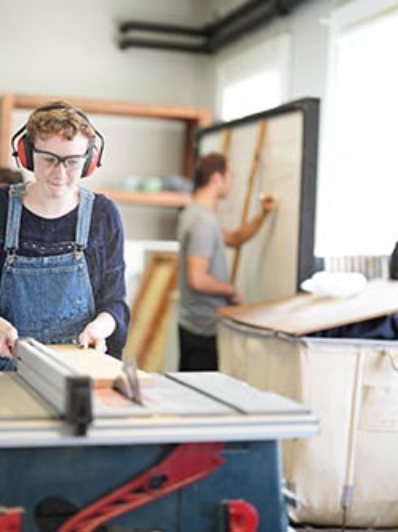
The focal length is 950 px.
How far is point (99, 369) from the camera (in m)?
1.925
